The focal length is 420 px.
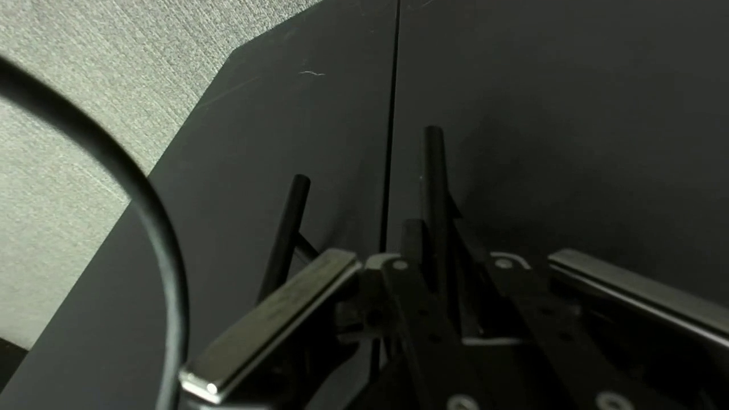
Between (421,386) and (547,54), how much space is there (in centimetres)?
26.1

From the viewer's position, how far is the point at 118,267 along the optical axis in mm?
370

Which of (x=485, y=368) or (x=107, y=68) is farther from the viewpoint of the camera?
(x=107, y=68)

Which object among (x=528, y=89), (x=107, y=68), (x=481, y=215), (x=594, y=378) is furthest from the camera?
(x=107, y=68)

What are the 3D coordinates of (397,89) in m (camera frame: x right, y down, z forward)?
(0.027, -0.096, 0.346)

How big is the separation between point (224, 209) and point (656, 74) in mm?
306

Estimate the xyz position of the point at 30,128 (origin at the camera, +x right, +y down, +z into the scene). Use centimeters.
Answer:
(-81.7, -18.9, 102.2)

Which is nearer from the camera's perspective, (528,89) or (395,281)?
(395,281)

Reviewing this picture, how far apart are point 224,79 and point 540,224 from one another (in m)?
0.554

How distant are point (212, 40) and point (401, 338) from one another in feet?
2.836

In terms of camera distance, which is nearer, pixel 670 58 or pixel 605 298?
pixel 605 298

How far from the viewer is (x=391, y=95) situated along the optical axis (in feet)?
1.148

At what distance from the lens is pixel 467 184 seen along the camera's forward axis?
0.231m

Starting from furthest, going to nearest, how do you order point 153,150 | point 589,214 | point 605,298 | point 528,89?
point 153,150, point 528,89, point 589,214, point 605,298

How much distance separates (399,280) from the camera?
12.0cm

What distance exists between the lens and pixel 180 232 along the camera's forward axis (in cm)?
35.7

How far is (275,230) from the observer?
0.950ft

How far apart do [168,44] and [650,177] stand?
2.913 ft

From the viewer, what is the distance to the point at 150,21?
31.58 inches

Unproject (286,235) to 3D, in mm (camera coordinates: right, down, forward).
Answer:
(-38, 14, 203)

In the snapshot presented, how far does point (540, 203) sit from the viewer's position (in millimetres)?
198

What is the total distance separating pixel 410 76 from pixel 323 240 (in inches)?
6.83

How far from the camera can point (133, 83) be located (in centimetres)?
90.4
